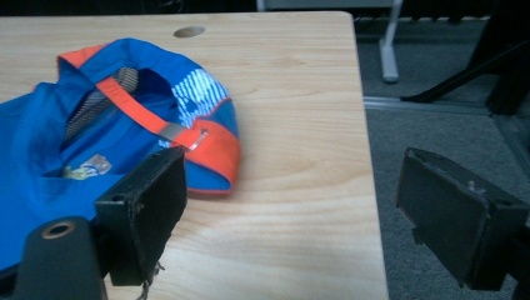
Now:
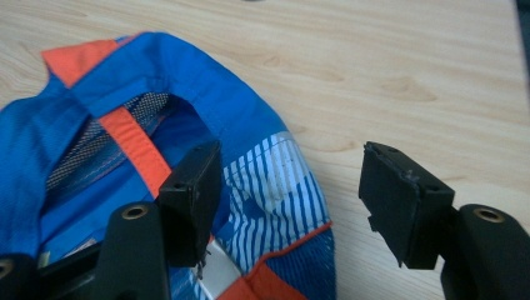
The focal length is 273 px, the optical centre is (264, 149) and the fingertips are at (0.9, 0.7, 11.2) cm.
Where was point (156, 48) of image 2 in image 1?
[127, 45]
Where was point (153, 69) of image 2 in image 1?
[126, 55]
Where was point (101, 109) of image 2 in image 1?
[98, 78]
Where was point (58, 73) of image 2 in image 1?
[71, 61]
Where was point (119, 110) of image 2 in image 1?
[108, 78]
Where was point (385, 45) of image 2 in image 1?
[275, 45]
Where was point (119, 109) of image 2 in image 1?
[108, 78]
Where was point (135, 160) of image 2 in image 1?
[121, 106]
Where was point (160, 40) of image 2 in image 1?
[129, 42]
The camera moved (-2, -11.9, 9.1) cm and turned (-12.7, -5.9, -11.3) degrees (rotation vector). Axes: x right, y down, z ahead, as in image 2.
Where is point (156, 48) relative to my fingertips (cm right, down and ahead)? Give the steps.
Match in image 1: (127, 45)
Lens distortion: small
Corrected for the turn = (127, 45) rotated by (12.7, 5.9, 11.3) degrees = (176, -51)
Shift in y = -51 − 48 = -99 px
Pixels from centre = -51 − 149 = -200 px
Depth = (focal length × move down − pixels from centre × move ahead) ÷ shift = (273 × (-11.9) − (-200) × 9.1) ÷ (-99) = (-3248.7 − (-1820)) ÷ (-99) = -1428.7 ÷ (-99) = 14.4 cm
Right of the camera = (x − centre x) × depth ÷ focal length = (156 − 264) × 14.4 ÷ 273 = -5.7 cm
Down from the camera = (y − centre y) × depth ÷ focal length = (48 − 149) × 14.4 ÷ 273 = -5.3 cm
From the fingertips = (right, down, depth) − fingertips = (-5.7, -5.3, 14.4) − (0.9, 0.7, 11.2) = (-6.6, -6.0, 3.2) cm
Would the fingertips close on that exact spot? no
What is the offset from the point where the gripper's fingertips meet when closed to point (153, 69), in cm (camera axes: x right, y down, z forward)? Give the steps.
Match in image 1: (126, 55)
Lens distortion: small
Corrected for the turn = (126, 55) rotated by (12.7, 5.9, 11.3) degrees = (174, -39)
Shift in y = -39 − 69 = -108 px
Pixels from centre = -39 − 149 = -188 px
Depth = (focal length × move down − pixels from centre × move ahead) ÷ shift = (273 × (-11.9) − (-188) × 9.1) ÷ (-108) = (-3248.7 − (-1710.8)) ÷ (-108) = -1537.9 ÷ (-108) = 14.2 cm
Right of the camera = (x − centre x) × depth ÷ focal length = (153 − 264) × 14.2 ÷ 273 = -5.8 cm
Down from the camera = (y − centre y) × depth ÷ focal length = (69 − 149) × 14.2 ÷ 273 = -4.2 cm
From the fingertips = (right, down, depth) − fingertips = (-5.8, -4.2, 14.2) − (0.9, 0.7, 11.2) = (-6.7, -4.9, 3.0) cm
Would the fingertips close on that exact spot? no
